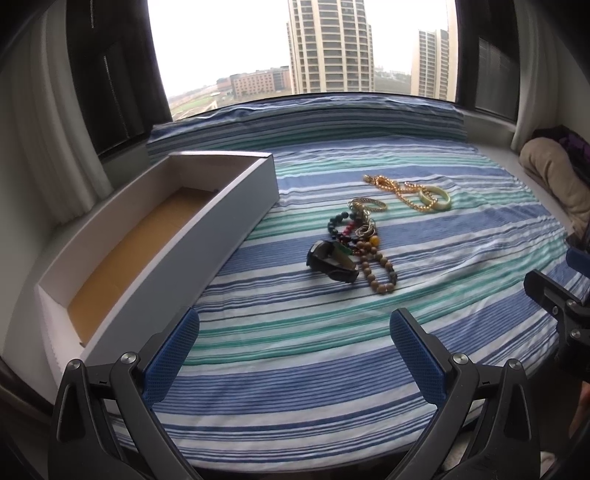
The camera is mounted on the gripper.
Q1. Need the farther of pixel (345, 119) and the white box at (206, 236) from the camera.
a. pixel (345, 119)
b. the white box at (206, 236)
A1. a.

